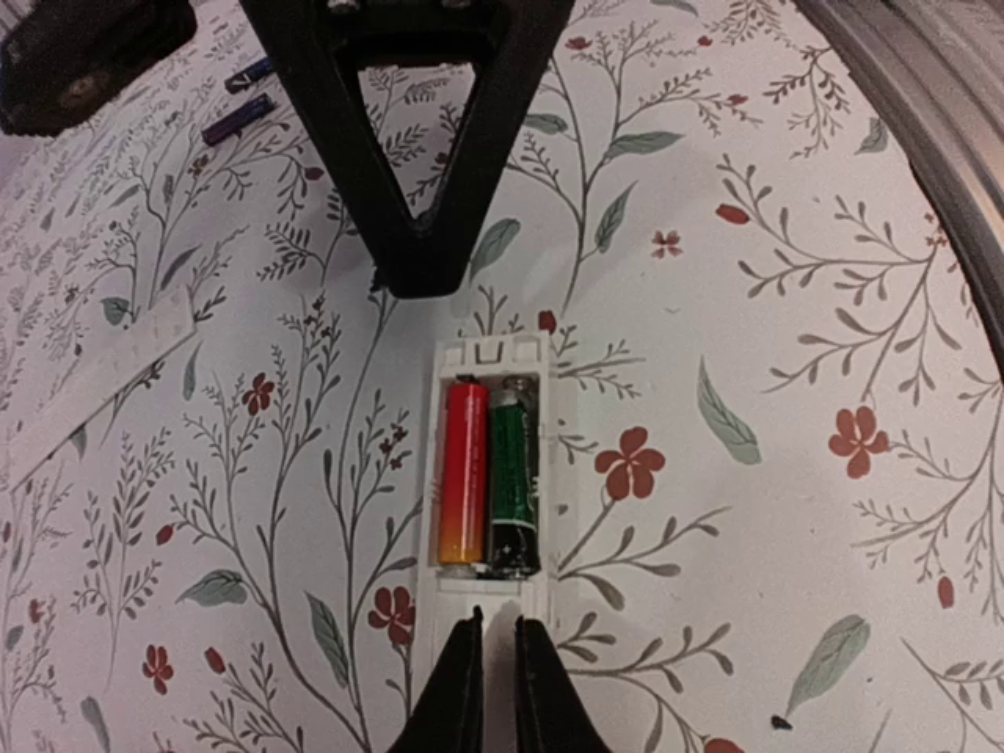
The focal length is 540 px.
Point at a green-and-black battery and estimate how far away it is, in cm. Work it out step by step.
Pixel: (513, 471)
Edges: (492, 477), (537, 476)
Size in the image = √((537 - 492)² + (477 - 476)²) = 45 px
Actual size ≈ 1.0 cm
Depth = focal length × actual size / size in the image = 540 × 1.0 / 45 = 12.0 cm
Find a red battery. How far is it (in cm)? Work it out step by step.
Pixel: (465, 463)
Edges: (460, 563), (470, 383)
Size in the image = √((470 - 460)² + (563 - 383)²) = 180 px
Actual size ≈ 4.2 cm
Depth = focal length × actual size / size in the image = 540 × 4.2 / 180 = 12.6 cm
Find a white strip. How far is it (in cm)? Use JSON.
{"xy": [165, 325], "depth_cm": 19.7}
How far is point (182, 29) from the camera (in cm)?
10.4
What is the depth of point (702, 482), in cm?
12.6
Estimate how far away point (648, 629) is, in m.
0.115
